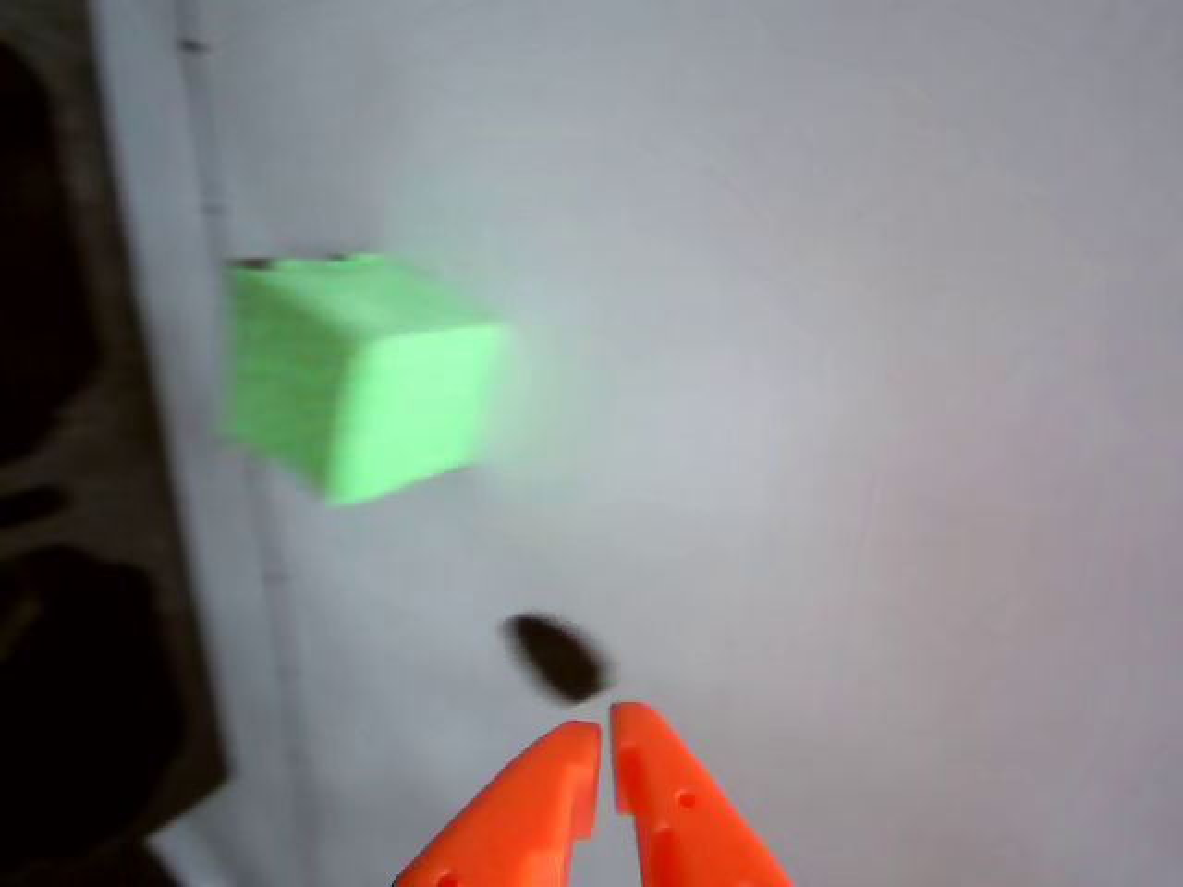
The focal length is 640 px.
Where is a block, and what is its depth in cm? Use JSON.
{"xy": [363, 364], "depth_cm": 9.5}
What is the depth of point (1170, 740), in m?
0.08
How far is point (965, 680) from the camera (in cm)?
9.1
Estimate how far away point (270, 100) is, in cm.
13.3
